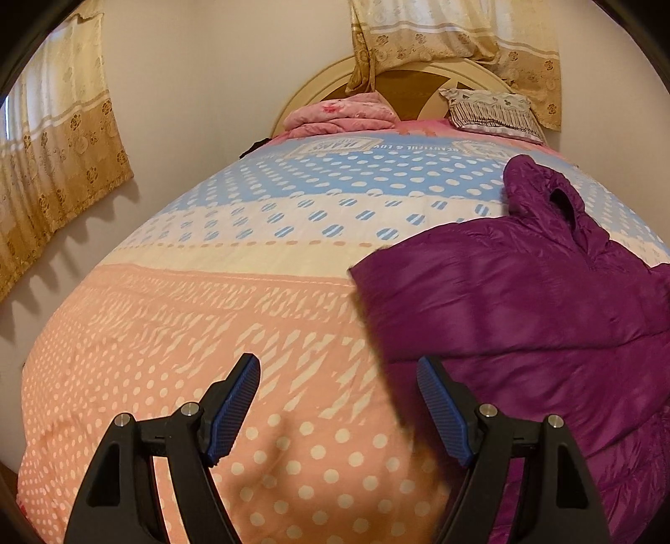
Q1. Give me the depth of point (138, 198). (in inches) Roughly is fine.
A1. About 44 in from the camera.

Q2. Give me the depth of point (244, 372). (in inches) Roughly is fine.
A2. About 4 in from the camera.

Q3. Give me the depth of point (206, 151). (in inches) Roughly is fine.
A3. About 62 in from the camera.

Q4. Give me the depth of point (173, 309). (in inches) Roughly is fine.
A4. About 10 in from the camera.

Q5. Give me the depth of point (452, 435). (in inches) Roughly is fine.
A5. About 3 in from the camera.

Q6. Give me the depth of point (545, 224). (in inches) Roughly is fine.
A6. About 10 in from the camera.

